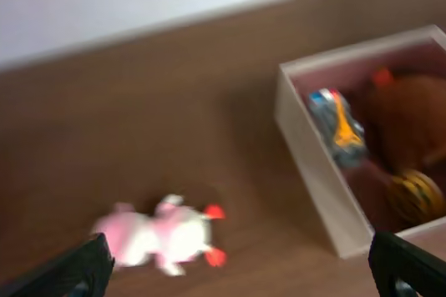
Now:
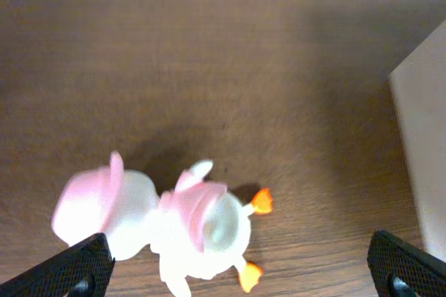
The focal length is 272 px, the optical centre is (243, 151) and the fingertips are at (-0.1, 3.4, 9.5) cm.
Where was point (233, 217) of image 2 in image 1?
[198, 223]
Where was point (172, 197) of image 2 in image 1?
[157, 220]
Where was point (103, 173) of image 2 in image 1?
[113, 214]
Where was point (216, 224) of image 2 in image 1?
[185, 225]
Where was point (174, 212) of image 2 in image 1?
[160, 226]
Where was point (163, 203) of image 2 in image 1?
[153, 222]
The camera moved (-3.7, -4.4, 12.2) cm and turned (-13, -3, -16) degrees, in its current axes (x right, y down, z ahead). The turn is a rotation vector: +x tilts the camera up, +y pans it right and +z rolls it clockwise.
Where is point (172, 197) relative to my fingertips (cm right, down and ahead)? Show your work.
In image 1: (157, 220)
Lens distortion: small
Corrected for the turn = (157, 220) rotated by (13, 3, 16) degrees = (167, 134)
Disparity in y = 134 − 197 = -63 px
Pixels from centre = 134 − 151 = -17 px
Depth = (focal length × move down − pixels from centre × move ahead) / disparity = (272 × (-4.4) − (-17) × 12.2) / (-63) = (-1196.8 − (-207.4)) / (-63) = -989.4 / (-63) = 15.7 cm
Right of the camera = (x − centre x) × depth / focal length = (172 − 243) × 15.7 / 272 = -4.1 cm
Down from the camera = (y − centre y) × depth / focal length = (197 − 151) × 15.7 / 272 = 2.7 cm
Offset = (right, down, depth) − fingertips = (-4.1, 2.7, 15.7) − (-0.1, 3.4, 9.5) = (-4.0, -0.7, 6.2) cm
Would closing now pinch that exact spot? no
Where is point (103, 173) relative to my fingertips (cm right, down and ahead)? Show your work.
In image 1: (113, 214)
Lens distortion: small
Corrected for the turn = (113, 214) rotated by (13, 3, 16) degrees = (128, 117)
Disparity in y = 117 − 173 = -56 px
Pixels from centre = 117 − 151 = -34 px
Depth = (focal length × move down − pixels from centre × move ahead) / disparity = (272 × (-4.4) − (-34) × 12.2) / (-56) = (-1196.8 − (-414.8)) / (-56) = -782 / (-56) = 14.0 cm
Right of the camera = (x − centre x) × depth / focal length = (103 − 243) × 14.0 / 272 = -7.2 cm
Down from the camera = (y − centre y) × depth / focal length = (173 − 151) × 14.0 / 272 = 1.1 cm
Offset = (right, down, depth) − fingertips = (-7.2, 1.1, 14.0) − (-0.1, 3.4, 9.5) = (-7.1, -2.3, 4.5) cm
Would closing now pinch that exact spot? no
